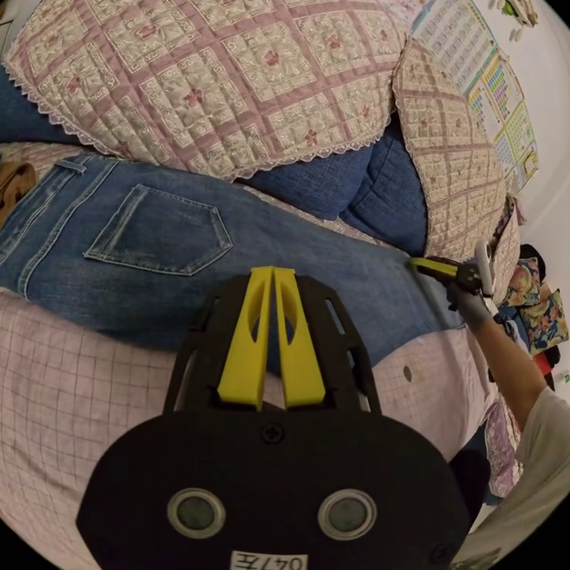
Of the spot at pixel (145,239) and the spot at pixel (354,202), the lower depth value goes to the spot at pixel (145,239).
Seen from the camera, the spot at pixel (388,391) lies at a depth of 37.7 centimeters.
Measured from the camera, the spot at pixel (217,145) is 36.8 centimeters away.
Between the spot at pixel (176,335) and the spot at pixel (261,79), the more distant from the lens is the spot at pixel (261,79).
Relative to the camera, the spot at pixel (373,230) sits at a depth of 72.4 centimeters.
